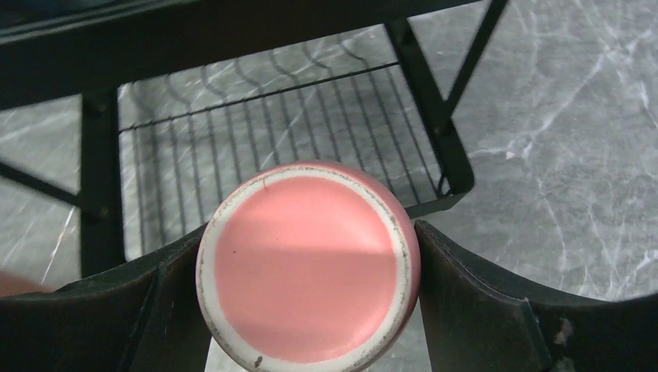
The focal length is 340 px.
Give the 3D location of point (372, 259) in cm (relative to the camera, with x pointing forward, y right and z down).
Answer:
(9.6, 1.1, 2.1)

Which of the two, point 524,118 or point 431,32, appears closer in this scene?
point 524,118

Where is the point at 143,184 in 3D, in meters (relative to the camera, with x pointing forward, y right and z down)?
(0.319, -0.182, 0.000)

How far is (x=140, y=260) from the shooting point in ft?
0.314

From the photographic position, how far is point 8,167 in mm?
184

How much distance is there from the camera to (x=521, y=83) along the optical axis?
349mm

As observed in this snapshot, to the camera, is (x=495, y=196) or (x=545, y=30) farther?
(x=545, y=30)

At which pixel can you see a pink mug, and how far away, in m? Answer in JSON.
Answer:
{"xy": [306, 287], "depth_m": 0.096}

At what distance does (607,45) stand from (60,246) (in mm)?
587

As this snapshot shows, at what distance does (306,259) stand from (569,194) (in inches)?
11.97

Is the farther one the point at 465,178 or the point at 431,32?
the point at 431,32

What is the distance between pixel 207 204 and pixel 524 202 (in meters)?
0.289

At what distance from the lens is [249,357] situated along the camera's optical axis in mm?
94

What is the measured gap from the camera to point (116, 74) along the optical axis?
8.6 centimetres

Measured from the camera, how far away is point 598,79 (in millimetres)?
348

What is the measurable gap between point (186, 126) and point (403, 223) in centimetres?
30.2

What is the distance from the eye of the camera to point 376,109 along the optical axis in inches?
13.44

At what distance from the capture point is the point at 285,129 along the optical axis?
336 millimetres
